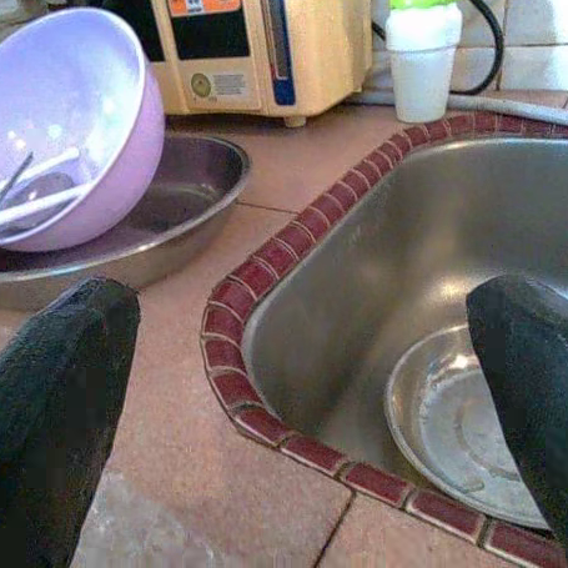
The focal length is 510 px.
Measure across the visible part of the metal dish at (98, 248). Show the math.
Actual span ≈ 14.5 cm
Opposite edges: (4, 307), (247, 156)
Span in pixels = sqrt((247 - 4)^2 + (307 - 156)^2) = 286 px
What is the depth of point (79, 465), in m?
0.073
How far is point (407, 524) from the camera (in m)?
0.127
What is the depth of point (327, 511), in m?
0.132
